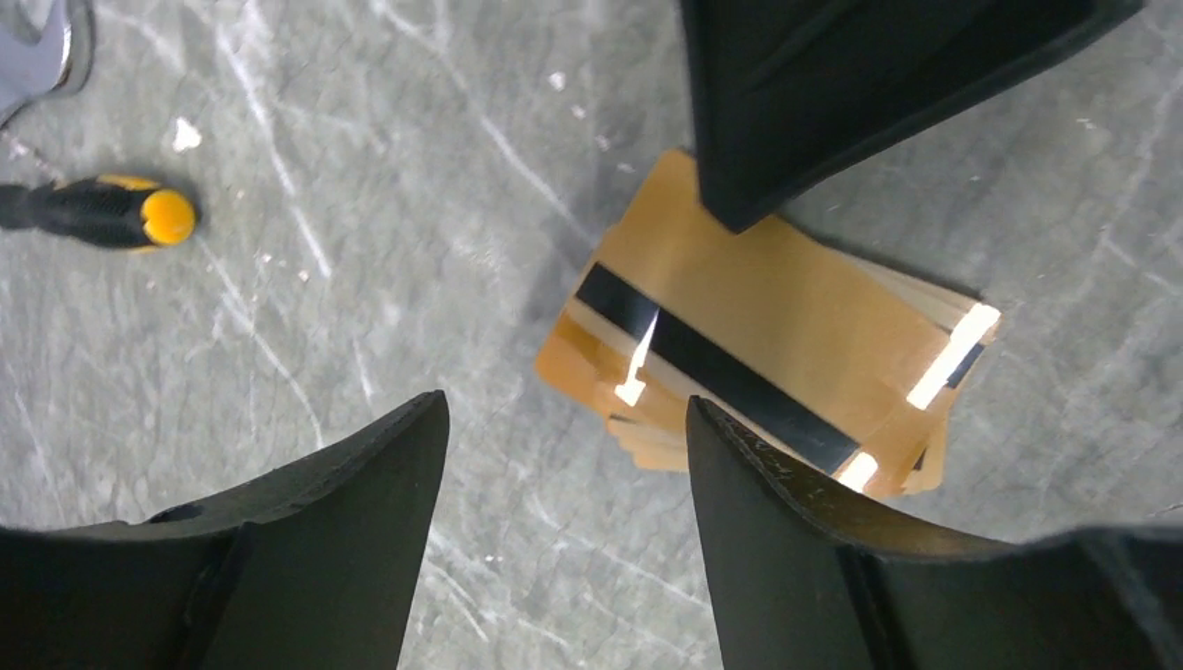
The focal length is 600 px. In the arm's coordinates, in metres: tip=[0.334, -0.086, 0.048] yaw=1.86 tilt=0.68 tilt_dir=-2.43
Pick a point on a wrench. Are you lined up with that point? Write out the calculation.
Wrench: pixel (46, 66)
Spot straight below the gripper: (603, 370)
Error right in the picture ≈ -0.196 m
Error up in the picture ≈ 0.089 m
Picture right, in the arm's axes = (cos(yaw), sin(yaw)) = (cos(1.86), sin(1.86)) = (-0.285, 0.958)
Picture up, in the arm's axes = (-sin(yaw), cos(yaw)) = (-0.958, -0.285)
Move = error right × picture right + error up × picture up = -0.196 × (-0.285, 0.958) + 0.089 × (-0.958, -0.285) = (-0.029, -0.213) m
Target = tip + move = (0.334, -0.086) + (-0.029, -0.213) = (0.305, -0.299) m
Distance to move = √((-0.029)² + (-0.213)²) = 0.215 m
Lined up (within 0.02 m)? 0.215 ≥ 0.02, so no
